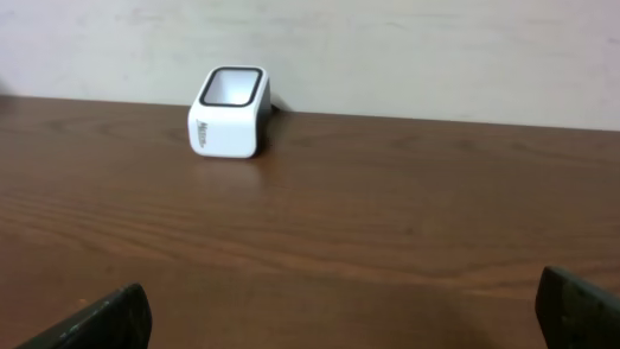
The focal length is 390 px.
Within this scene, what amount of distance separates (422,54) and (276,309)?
1.321ft

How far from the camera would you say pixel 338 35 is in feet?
1.769

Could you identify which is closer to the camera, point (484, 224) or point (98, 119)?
point (484, 224)

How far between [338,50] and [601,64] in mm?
360

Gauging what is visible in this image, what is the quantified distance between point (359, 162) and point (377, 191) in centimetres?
6.9

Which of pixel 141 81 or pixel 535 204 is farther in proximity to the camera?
pixel 141 81

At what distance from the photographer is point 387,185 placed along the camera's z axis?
1.442 feet

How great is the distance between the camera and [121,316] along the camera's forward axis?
0.087 meters

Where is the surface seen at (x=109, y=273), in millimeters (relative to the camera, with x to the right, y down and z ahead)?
(-170, 84, 337)

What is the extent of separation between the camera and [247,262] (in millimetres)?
343

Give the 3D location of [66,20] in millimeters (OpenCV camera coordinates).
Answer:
(-378, -239, 615)

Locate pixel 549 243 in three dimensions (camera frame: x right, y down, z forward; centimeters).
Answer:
(22.4, 6.5, 34.6)

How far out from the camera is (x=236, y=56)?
1.924 ft

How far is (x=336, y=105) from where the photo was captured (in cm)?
59.8

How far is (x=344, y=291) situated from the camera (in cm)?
31.1

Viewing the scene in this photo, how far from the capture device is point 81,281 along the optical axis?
1.085 ft

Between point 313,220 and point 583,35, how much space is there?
1.419 ft

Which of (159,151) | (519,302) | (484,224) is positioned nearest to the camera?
(519,302)

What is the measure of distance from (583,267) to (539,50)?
1.038 ft

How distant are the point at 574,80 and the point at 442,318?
1.393 feet

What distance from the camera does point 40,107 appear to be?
677mm

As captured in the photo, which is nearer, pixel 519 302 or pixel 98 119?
pixel 519 302

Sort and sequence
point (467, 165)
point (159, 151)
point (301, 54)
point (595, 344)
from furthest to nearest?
1. point (301, 54)
2. point (159, 151)
3. point (467, 165)
4. point (595, 344)
